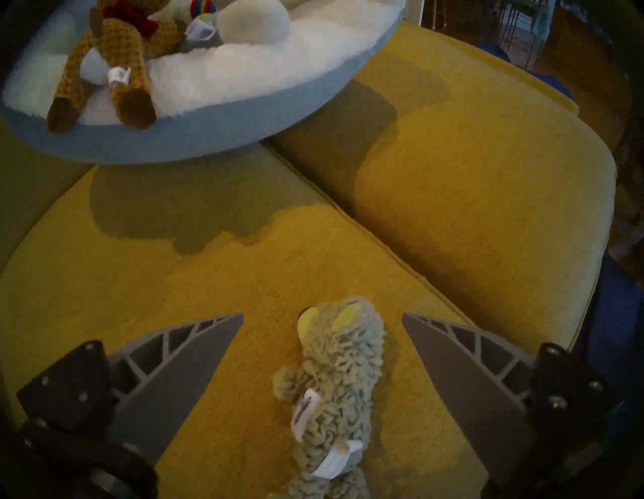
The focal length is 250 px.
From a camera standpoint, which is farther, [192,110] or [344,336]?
[192,110]

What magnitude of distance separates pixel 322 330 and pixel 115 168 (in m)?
0.36

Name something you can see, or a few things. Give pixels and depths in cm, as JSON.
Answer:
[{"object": "grey fuzzy toy", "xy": [335, 394], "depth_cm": 12.7}]

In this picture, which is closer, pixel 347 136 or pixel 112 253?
pixel 112 253

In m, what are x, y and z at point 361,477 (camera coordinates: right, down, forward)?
(0.025, 0.141, 0.130)

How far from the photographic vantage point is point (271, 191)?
0.28 metres

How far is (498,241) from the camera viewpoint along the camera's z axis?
240mm

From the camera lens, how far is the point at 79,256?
0.24 m

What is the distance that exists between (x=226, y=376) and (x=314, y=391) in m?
0.09

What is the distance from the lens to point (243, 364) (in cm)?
18.2

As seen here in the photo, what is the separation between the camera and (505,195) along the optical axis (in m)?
0.26

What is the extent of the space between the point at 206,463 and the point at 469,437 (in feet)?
0.59

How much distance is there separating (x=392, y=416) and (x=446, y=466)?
2.24 inches

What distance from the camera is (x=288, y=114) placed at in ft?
0.78

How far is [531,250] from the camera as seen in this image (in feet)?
0.76

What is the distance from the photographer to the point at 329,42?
21.9 cm

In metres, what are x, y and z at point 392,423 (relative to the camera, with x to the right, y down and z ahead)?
(0.050, 0.121, 0.159)

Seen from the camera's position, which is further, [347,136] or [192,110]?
[347,136]
